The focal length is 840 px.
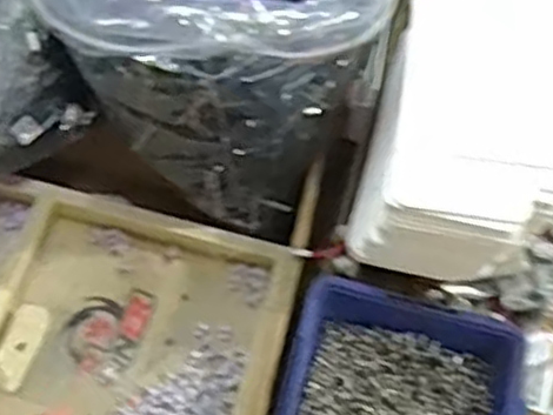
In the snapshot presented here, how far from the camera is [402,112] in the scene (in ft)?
1.487

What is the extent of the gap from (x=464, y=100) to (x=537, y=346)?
0.147 meters

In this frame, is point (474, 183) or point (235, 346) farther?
point (235, 346)

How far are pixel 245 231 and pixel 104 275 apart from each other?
3.74 inches

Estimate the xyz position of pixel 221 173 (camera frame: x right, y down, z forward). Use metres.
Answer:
(-0.033, -0.021, 0.504)

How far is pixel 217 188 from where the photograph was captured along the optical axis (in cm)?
51.2

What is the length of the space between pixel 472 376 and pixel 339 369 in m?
0.074

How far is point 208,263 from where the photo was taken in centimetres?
54.5

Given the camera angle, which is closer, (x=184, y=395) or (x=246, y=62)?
(x=246, y=62)

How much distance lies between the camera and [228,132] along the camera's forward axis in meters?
0.470

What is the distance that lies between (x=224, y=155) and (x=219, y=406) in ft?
0.477

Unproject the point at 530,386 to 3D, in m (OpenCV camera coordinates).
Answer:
(0.145, 0.101, 0.495)

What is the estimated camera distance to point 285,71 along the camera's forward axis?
455 millimetres

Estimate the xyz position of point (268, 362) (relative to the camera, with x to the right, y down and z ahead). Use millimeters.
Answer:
(-4, 85, 477)

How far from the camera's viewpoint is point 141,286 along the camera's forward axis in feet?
1.772

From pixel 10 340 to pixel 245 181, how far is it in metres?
0.171

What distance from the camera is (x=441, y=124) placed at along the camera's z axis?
44.9 cm

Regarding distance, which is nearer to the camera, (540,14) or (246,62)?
(246,62)

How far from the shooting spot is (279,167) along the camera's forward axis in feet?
1.686

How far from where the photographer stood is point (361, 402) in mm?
483

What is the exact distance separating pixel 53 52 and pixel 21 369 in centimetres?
19.6
